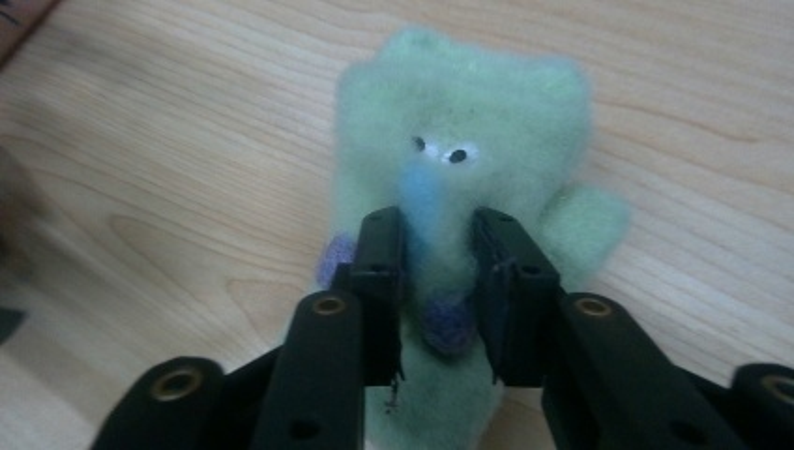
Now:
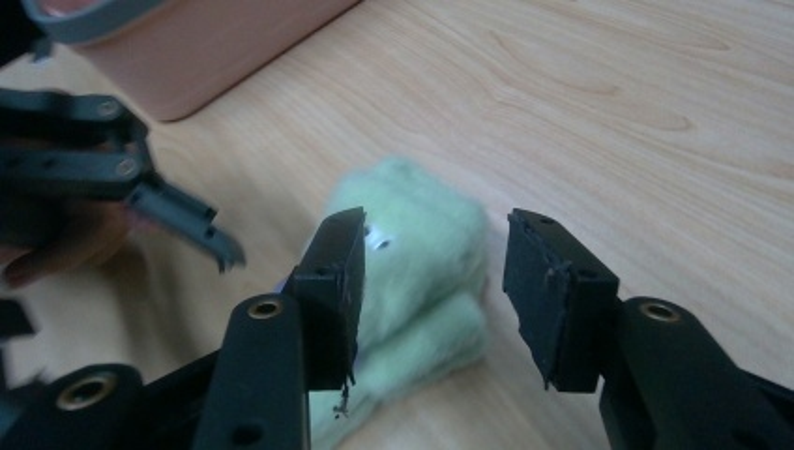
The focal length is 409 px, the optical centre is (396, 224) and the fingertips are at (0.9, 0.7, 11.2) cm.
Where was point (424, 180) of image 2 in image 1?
[458, 52]
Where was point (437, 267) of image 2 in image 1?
[553, 171]
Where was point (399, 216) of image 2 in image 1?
[469, 109]
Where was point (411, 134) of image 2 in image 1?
[362, 14]
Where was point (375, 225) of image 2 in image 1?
[433, 134]
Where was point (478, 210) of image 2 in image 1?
[576, 73]
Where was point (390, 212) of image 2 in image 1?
[452, 108]
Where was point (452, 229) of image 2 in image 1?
[557, 109]
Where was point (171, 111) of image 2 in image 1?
out of view
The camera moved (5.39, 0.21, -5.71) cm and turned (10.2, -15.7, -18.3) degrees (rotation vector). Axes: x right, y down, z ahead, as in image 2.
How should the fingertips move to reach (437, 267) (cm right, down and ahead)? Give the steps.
In image 1: (553, 171)
Lens distortion: small
Without the rotation = (553, 171) rotated by (-10.2, 15.7, 18.3) degrees = (699, 321)
Disparity in x = 699 - 437 = 262 px
Pixels from centre = 699 - 396 = 303 px
Depth = (focal length × move right - pixels from centre × move ahead) / disparity = (409 × 5.39 - 303 × (-5.71)) / 262 = (2204.51 - (-1730.13)) / 262 = 3934.64 / 262 = 15.0 cm
Right of the camera = (x - centre x) × depth / focal length = (437 - 396) × 15.0 / 409 = 1.5 cm
Down from the camera = (y - centre y) × depth / focal length = (267 - 224) × 15.0 / 409 = 1.6 cm
Offset = (right, down, depth) - fingertips = (1.5, 1.6, 15.0) - (0.9, 0.7, 11.2) = (0.6, 0.9, 3.8) cm
Between the fingers? no
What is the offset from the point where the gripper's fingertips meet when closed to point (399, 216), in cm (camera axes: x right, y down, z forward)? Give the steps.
In image 1: (469, 109)
Lens distortion: small
Without the rotation = (469, 109) rotated by (-10.2, 15.7, 18.3) degrees = (612, 225)
Disparity in x = 612 - 399 = 213 px
Pixels from centre = 612 - 396 = 216 px
Depth = (focal length × move right - pixels from centre × move ahead) / disparity = (409 × 5.39 - 216 × (-5.71)) / 213 = (2204.51 - (-1233.36)) / 213 = 3437.87 / 213 = 16.1 cm
Right of the camera = (x - centre x) × depth / focal length = (399 - 396) × 16.1 / 409 = 0.1 cm
Down from the camera = (y - centre y) × depth / focal length = (216 - 224) × 16.1 / 409 = -0.3 cm
Offset = (right, down, depth) - fingertips = (0.1, -0.3, 16.1) - (0.9, 0.7, 11.2) = (-0.8, -1.0, 4.9) cm
Between the fingers? no
